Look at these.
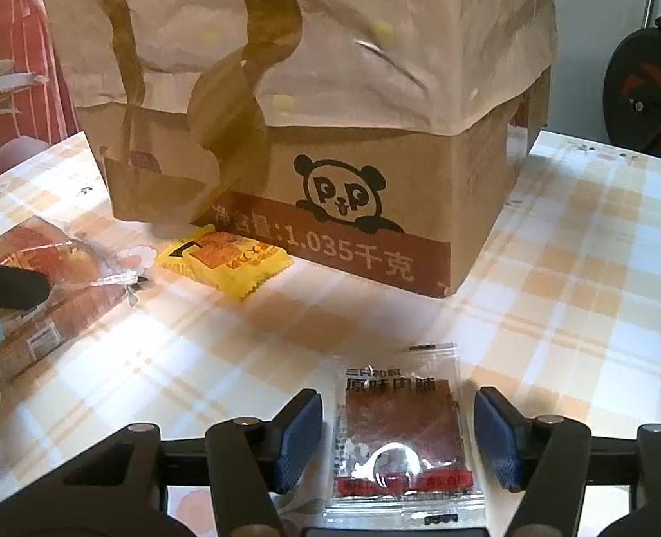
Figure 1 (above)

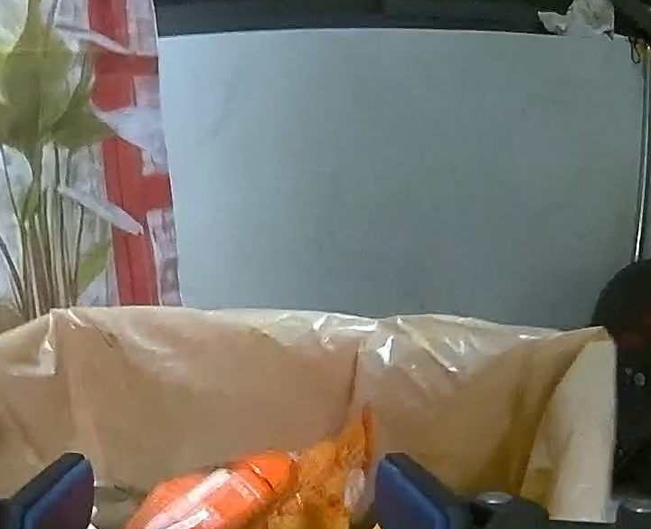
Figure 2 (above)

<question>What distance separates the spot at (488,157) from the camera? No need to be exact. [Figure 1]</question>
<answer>21 cm</answer>
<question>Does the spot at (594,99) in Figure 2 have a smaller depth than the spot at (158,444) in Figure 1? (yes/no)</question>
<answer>No</answer>
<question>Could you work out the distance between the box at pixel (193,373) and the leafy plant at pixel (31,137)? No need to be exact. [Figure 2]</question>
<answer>46 cm</answer>
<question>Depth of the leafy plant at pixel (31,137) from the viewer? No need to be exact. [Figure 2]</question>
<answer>66 cm</answer>
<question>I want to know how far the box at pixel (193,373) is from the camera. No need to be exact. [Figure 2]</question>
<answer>33 cm</answer>
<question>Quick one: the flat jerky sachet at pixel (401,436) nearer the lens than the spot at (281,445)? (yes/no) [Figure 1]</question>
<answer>No</answer>
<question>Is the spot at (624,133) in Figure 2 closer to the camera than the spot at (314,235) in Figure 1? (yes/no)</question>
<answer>No</answer>
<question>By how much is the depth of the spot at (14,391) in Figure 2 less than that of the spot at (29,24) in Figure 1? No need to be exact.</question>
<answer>14 cm</answer>
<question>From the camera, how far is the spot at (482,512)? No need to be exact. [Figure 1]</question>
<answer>13 cm</answer>
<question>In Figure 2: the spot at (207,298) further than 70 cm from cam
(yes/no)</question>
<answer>Yes</answer>
